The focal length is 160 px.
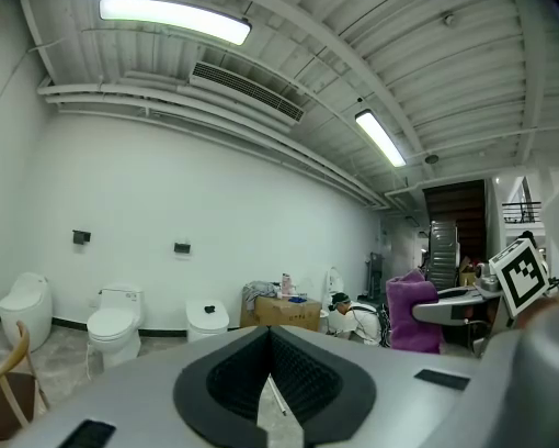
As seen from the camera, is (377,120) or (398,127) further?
(398,127)

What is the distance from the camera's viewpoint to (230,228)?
1994 mm

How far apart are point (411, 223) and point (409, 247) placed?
2.656 feet

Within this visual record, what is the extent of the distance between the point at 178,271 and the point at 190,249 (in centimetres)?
28.5

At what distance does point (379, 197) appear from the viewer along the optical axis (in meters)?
3.372

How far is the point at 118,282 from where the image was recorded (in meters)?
1.214

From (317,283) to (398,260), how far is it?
4060 mm

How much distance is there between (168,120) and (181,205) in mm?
1112

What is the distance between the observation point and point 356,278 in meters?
3.402

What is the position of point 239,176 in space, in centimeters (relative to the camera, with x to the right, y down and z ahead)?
(-52.6, -64.4, 215.1)

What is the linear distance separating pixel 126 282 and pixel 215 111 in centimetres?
205.1

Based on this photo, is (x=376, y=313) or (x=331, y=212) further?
(x=331, y=212)

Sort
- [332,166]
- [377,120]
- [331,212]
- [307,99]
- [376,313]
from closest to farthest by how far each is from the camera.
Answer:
[376,313], [377,120], [307,99], [332,166], [331,212]

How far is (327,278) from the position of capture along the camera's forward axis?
2750 millimetres

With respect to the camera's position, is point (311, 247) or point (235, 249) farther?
point (311, 247)

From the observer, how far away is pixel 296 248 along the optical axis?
2518mm

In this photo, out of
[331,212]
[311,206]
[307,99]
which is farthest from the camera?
[331,212]

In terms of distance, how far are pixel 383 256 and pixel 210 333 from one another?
4.726 metres

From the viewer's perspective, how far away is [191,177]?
5.917ft

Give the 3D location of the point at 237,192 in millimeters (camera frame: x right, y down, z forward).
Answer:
(-543, -413, 2103)

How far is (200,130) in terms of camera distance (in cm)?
186.7

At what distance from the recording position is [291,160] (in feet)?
8.621

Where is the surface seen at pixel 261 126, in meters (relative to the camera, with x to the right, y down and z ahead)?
(-0.199, -1.148, 1.830)
